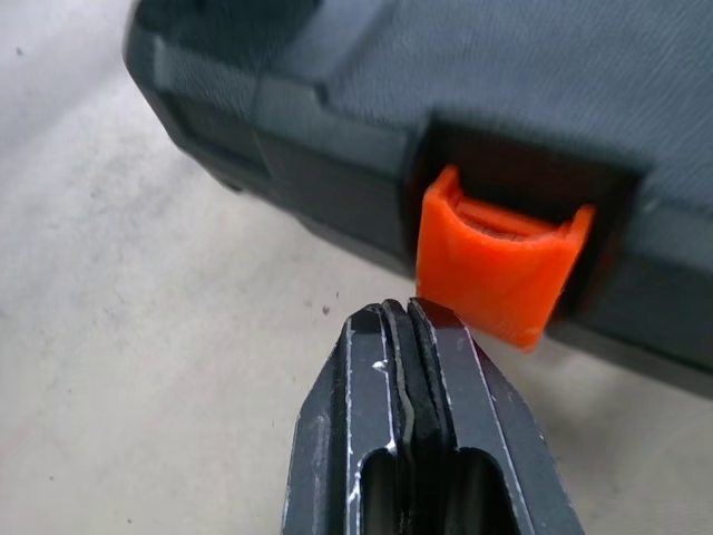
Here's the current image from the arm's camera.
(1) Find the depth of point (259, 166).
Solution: Approximately 11.2 cm.
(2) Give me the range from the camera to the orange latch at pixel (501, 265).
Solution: Its depth is about 7.8 cm.
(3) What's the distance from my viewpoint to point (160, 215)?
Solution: Maybe 16.3 cm.
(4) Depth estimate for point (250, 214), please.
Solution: Roughly 15.4 cm.
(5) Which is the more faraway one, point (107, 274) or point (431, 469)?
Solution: Farther: point (107, 274)
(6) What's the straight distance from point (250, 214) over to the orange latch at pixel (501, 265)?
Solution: Close to 10.0 cm.
